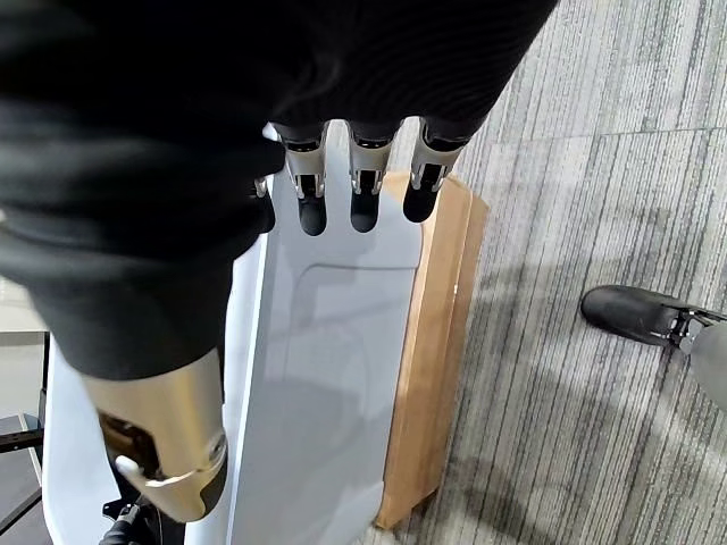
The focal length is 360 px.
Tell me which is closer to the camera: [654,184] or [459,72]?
[459,72]

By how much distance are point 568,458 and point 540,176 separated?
0.388m

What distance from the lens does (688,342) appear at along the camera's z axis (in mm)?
381

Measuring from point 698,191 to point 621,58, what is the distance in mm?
201

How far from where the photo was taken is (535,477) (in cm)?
49.8

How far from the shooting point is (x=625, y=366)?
45.6 centimetres

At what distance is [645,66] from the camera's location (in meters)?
0.458

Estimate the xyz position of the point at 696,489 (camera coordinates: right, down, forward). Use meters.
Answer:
(0.414, 0.236, 0.414)

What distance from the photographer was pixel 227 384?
0.209m

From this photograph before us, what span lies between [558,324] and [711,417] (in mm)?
186

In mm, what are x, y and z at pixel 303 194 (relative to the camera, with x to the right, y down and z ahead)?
(-19, -43, 160)

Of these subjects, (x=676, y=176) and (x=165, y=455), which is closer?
(x=165, y=455)

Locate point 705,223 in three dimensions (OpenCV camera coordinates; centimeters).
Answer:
(42.7, -7.9, 42.2)

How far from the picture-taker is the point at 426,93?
0.074 meters

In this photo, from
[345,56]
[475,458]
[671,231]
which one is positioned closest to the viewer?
[345,56]

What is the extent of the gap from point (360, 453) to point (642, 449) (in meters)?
0.361

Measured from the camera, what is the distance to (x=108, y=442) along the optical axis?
0.074 meters

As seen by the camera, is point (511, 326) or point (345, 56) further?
point (511, 326)

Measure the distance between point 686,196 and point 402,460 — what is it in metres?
0.476

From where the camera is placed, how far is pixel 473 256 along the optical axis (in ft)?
1.749

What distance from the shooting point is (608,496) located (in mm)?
458

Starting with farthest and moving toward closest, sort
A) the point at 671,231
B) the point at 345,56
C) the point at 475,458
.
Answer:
the point at 475,458 → the point at 671,231 → the point at 345,56

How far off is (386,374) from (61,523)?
46.9cm
